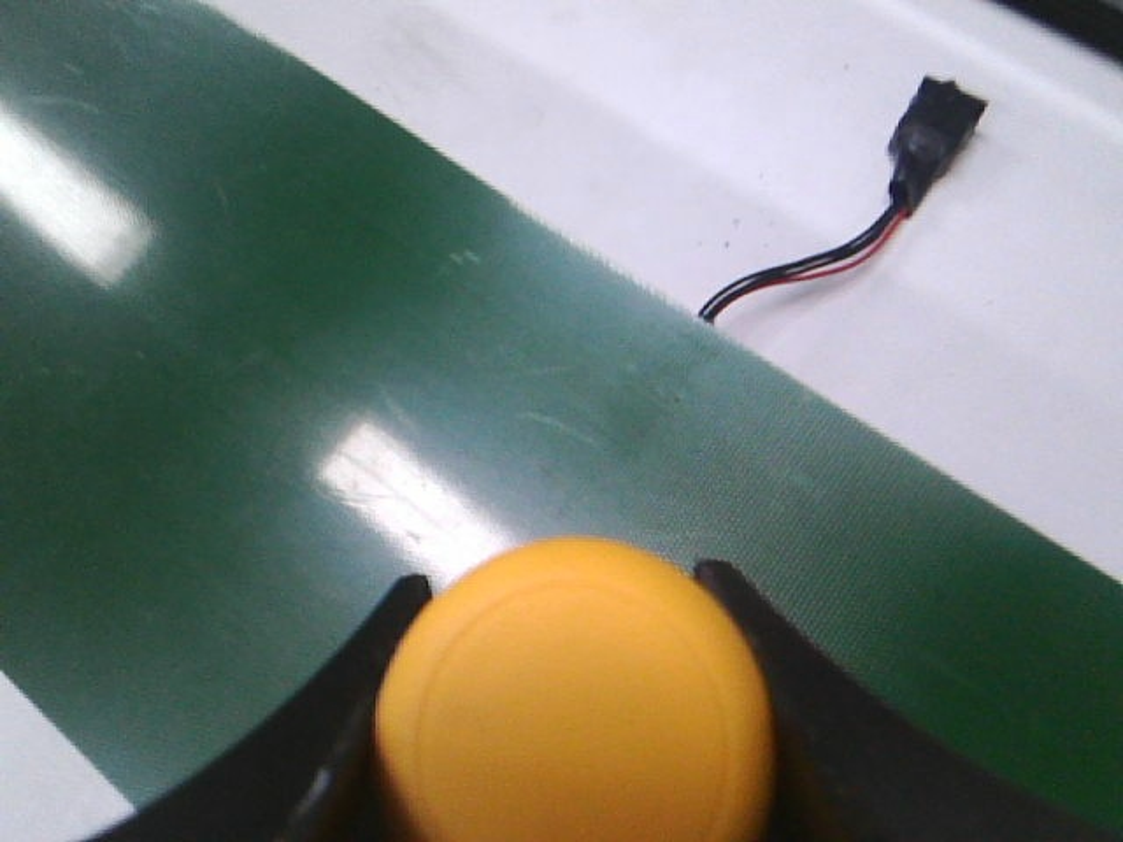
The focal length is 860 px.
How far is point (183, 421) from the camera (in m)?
0.19
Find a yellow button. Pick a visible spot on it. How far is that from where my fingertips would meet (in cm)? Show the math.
Where the fingertips would meet: at (578, 638), depth ≈ 11.7 cm
Yellow button: at (574, 697), depth ≈ 8.2 cm
Ahead = object depth - fingertip depth = 8.2 - 11.7 = -3.5 cm
Right of the fingertips ≈ -0.1 cm
Down from the fingertips ≈ -0.4 cm
Total distance = √(ahead² + right² + down²) = √((-3.5)² + (-0.1)² + (-0.4)²) = 3.5 cm
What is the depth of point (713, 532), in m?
0.17
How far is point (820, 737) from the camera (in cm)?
7.4
